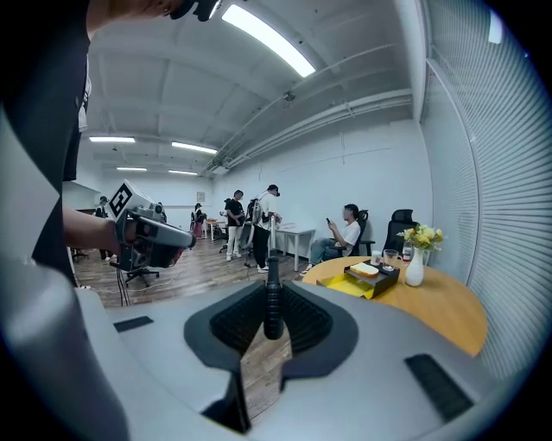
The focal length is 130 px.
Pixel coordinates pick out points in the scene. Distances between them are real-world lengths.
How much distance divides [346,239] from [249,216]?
1687 millimetres

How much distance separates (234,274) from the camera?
220.2cm

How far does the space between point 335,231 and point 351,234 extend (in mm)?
221

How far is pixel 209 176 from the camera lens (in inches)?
237.62

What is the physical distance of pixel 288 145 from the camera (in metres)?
3.06

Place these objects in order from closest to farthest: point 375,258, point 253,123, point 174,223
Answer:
point 375,258 < point 253,123 < point 174,223

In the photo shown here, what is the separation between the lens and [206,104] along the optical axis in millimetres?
2249

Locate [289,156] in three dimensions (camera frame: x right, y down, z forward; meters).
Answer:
(0.346, -1.604, 3.035)

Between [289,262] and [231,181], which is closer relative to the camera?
[289,262]

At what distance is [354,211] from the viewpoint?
5.675ft

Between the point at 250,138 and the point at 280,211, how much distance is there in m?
2.56

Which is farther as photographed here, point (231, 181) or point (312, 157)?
point (231, 181)

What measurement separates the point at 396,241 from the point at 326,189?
1.52 m

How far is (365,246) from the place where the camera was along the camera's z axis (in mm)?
1916

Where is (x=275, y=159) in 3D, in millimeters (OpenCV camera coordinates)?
(-25, -1721, 3421)

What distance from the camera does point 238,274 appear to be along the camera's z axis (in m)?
2.18

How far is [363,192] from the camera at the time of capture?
1.91 m

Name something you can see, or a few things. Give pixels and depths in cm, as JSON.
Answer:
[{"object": "screwdriver", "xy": [272, 300], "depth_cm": 10.0}]
